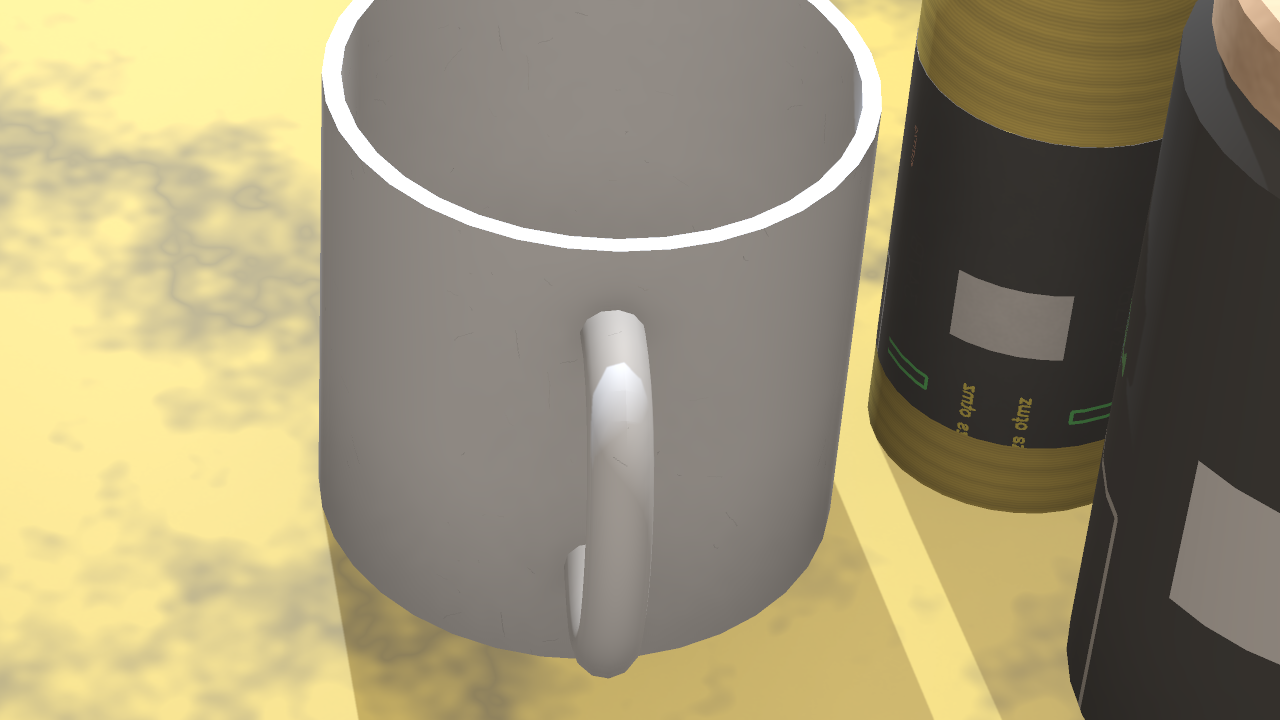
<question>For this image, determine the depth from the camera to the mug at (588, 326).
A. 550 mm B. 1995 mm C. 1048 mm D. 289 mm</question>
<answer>A. 550 mm</answer>
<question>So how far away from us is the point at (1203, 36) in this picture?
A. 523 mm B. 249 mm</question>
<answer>A. 523 mm</answer>
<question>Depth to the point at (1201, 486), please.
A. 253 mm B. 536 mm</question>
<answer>B. 536 mm</answer>
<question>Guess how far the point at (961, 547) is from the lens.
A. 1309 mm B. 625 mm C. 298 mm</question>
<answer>B. 625 mm</answer>
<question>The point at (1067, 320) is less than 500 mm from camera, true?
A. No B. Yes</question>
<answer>A. No</answer>
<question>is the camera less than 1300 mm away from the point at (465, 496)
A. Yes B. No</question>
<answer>A. Yes</answer>
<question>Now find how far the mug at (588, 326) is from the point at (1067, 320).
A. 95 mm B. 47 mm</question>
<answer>A. 95 mm</answer>
